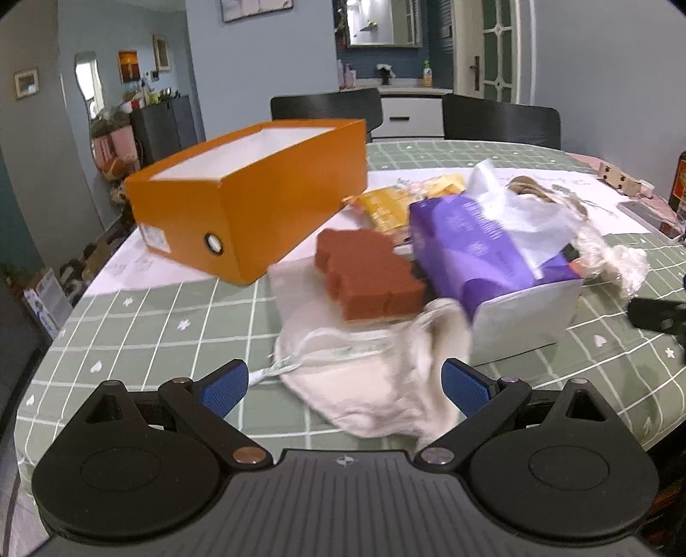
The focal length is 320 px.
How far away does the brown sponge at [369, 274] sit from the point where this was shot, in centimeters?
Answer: About 25.0 cm.
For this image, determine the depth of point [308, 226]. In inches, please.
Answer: The camera is 15.0 in from point [308, 226].
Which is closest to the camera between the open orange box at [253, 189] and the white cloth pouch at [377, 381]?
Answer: The white cloth pouch is in front.
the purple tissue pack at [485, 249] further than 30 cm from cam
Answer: no
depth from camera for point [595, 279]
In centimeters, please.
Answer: That's 28.2 cm.
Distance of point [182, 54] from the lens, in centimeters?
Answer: About 296.8 cm from the camera.
